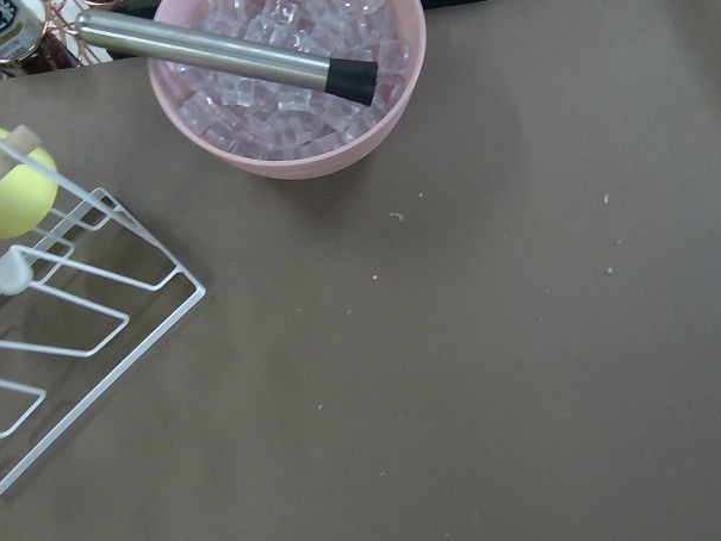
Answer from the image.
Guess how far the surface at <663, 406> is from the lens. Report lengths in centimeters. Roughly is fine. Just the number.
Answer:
40
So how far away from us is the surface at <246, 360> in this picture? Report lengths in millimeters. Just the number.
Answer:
432
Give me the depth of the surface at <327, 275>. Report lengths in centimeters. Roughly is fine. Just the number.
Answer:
44
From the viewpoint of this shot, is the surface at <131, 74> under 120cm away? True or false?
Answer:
True.
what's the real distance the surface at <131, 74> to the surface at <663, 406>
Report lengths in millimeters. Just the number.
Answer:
520
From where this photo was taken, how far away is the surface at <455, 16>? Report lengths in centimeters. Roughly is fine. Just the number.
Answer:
49
